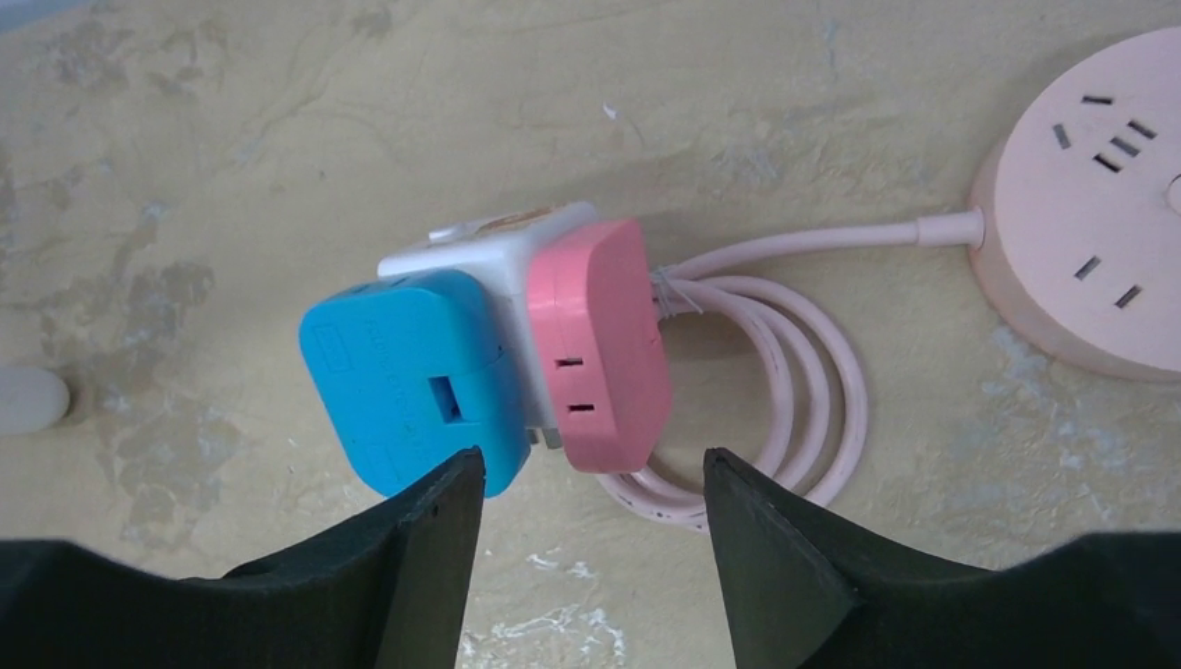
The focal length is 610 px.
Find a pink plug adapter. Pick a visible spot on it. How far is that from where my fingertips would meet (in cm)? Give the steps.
Where the fingertips would meet: at (594, 450), depth ~ 14.8 cm
Pink plug adapter: at (592, 310), depth ~ 14.5 cm
Ahead = object depth - fingertip depth = 14.5 - 14.8 = -0.3 cm
Right of the fingertips ~ 0.0 cm
Down from the fingertips ~ -3.4 cm
Total distance = sqrt(ahead**2 + right**2 + down**2) = sqrt((-0.3)**2 + 0.0**2 + (-3.4)**2) = 3.4 cm
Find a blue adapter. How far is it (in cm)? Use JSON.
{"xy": [407, 361], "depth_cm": 16.0}
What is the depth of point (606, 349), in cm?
15.0
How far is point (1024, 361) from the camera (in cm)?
20.0
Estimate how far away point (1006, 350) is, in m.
0.20
